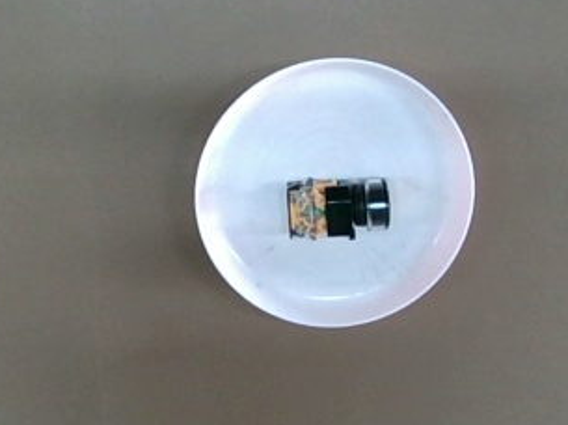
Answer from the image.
Can you tell how far the black cap @ <334, 207> is from the camera? No need to be exact.
Answer: 47 cm
Range to pixel <235, 157>? No need to be exact.
Answer: 48 cm
From this vantage point, how far off is pixel <263, 286>? No need to be exact.
Answer: 51 cm
Let me know the depth of pixel <509, 66>. No need to be exact.
Answer: 48 cm
